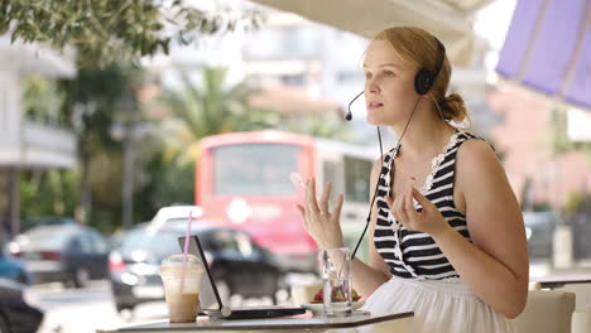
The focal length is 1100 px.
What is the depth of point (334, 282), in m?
3.266
